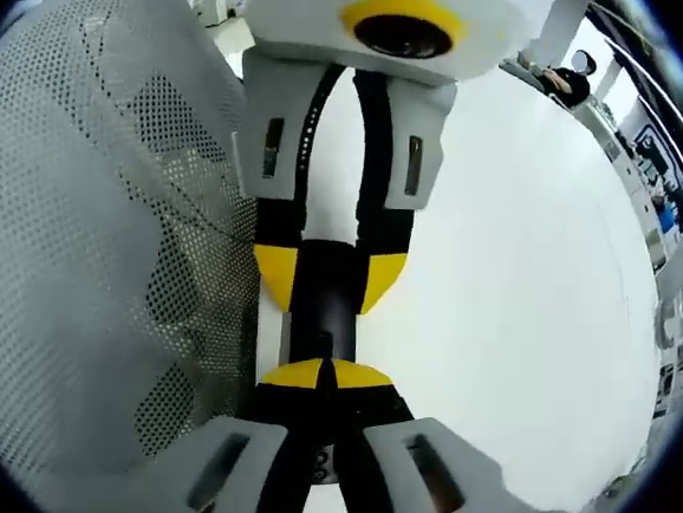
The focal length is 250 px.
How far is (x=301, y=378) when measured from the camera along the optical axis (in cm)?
8.9

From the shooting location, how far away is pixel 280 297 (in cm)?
14.0

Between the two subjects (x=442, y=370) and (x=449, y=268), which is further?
(x=449, y=268)

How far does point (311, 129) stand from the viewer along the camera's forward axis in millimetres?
96

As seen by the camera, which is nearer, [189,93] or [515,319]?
[189,93]

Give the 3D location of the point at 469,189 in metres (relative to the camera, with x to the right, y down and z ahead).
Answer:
(0.130, -0.066, 0.221)

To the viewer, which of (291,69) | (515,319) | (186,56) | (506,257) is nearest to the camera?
(291,69)

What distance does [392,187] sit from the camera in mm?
107

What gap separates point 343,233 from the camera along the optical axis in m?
0.183

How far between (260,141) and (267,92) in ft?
0.067

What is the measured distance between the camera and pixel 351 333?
0.145 m

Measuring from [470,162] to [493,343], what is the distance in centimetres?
19.1

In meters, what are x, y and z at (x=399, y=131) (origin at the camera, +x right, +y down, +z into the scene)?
(0.025, -0.052, 0.093)

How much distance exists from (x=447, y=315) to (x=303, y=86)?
16.8 cm

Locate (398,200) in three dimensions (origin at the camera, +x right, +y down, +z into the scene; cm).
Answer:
(2.7, -2.6, 11.1)

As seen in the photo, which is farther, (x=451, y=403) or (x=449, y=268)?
(x=449, y=268)

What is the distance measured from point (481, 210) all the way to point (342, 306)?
16.9cm

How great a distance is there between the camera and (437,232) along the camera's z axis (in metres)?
0.195

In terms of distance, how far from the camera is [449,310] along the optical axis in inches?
6.70

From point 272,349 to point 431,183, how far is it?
0.130 m

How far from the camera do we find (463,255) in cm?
19.0

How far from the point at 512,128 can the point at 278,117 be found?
16.38 inches

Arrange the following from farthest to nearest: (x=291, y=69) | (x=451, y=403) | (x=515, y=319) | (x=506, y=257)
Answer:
(x=506, y=257) > (x=515, y=319) > (x=451, y=403) > (x=291, y=69)
